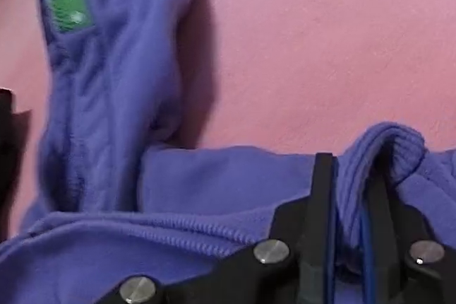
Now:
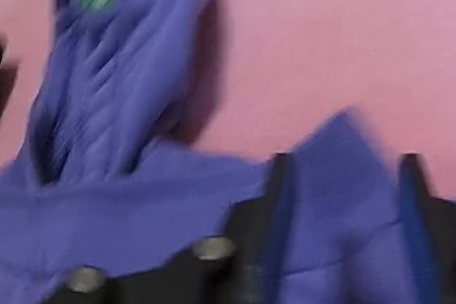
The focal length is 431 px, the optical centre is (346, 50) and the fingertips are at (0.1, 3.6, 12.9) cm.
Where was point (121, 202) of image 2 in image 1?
[131, 219]
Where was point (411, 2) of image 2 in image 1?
out of view
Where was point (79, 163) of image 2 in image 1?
[88, 190]
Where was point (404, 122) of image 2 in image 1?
[410, 71]
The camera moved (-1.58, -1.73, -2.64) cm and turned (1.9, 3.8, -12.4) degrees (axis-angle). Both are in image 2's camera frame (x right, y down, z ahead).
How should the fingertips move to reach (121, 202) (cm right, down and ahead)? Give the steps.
In image 1: (131, 219)
Lens distortion: noticeable, but triangulation still works here
Without the rotation = (131, 219) rotated by (-1.9, -3.8, 12.4) degrees = (56, 186)
Parallax in x = 56 - 121 = -65 px
Pixels from centre = 56 - 346 = -290 px
Depth = (focal length * move right - pixels from centre * move ahead) / parallax = (431 * (-1.58) - (-290) * (-2.64)) / (-65) = (-680.98 - 765.6) / (-65) = -1446.58 / (-65) = 22.3 cm
Right of the camera ~ -13.6 cm
Down from the camera ~ 9.2 cm
From the fingertips = (right, down, depth) - fingertips = (-13.6, 9.2, 22.3) - (0.1, 3.6, 12.9) = (-13.7, 5.6, 9.4) cm
Would closing now pinch that exact spot? no
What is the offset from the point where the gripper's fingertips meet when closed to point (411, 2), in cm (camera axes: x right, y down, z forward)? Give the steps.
In image 1: out of view, so can't triangulate
Depth ~ 27.4 cm
Right of the camera = (x - centre x) * depth / focal length = (411 - 346) * 27.4 / 431 = 4.1 cm
Down from the camera = (y - centre y) * depth / focal length = (2 - 50) * 27.4 / 431 = -3.1 cm
From the fingertips = (right, down, depth) - fingertips = (4.1, -3.1, 27.4) - (0.1, 3.6, 12.9) = (4.0, -6.7, 14.5) cm
Would closing now pinch that exact spot? no
